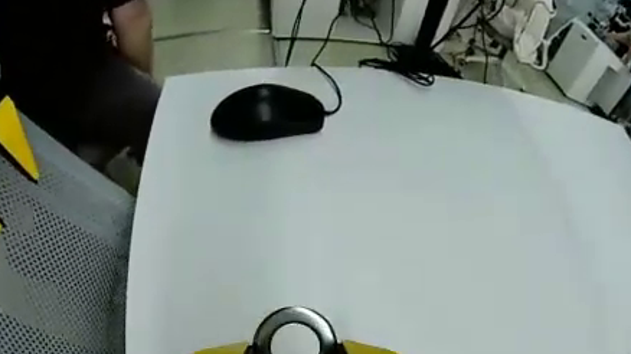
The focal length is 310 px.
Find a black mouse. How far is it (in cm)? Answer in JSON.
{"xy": [265, 111], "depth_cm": 27.5}
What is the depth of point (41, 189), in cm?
17.1
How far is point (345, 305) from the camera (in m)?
0.213
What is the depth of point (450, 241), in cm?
24.2
